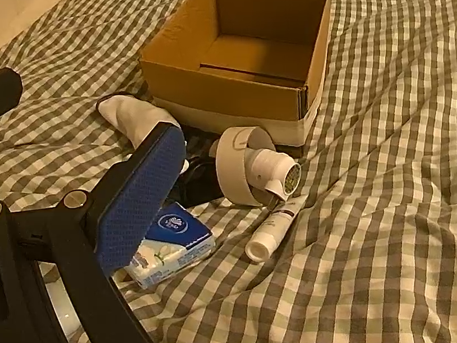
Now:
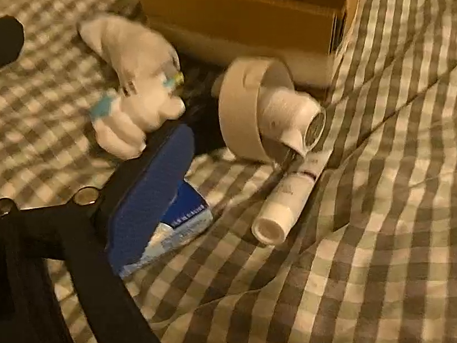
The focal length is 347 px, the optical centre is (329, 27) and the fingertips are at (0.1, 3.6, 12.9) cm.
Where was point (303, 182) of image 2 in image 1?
[284, 218]
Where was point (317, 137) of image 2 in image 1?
[295, 185]
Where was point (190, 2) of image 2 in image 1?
[186, 84]
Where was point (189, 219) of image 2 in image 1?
[198, 242]
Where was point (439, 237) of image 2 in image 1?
[381, 250]
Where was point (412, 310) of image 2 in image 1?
[359, 299]
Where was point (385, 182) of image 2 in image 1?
[342, 214]
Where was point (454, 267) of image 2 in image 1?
[390, 269]
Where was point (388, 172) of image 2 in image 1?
[345, 207]
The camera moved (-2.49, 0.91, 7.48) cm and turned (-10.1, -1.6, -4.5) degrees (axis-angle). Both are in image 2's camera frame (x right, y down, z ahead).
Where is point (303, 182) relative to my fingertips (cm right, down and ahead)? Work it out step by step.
Match in image 1: (284, 218)
Lens distortion: too large to triangulate
Depth ≈ 21.2 cm
Right of the camera ≈ -1.7 cm
Down from the camera ≈ 10.2 cm
Offset = (right, down, depth) − fingertips = (-1.7, 10.2, 21.2) − (0.1, 3.6, 12.9) = (-1.8, 6.6, 8.3) cm
Is that point where the fingertips would close? no
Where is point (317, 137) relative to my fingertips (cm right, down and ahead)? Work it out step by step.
Match in image 1: (295, 185)
Lens distortion: too large to triangulate
Depth ≈ 26.3 cm
Right of the camera ≈ -0.9 cm
Down from the camera ≈ 8.6 cm
Offset = (right, down, depth) − fingertips = (-0.9, 8.6, 26.3) − (0.1, 3.6, 12.9) = (-1.0, 5.0, 13.4) cm
Is that point where the fingertips would close? no
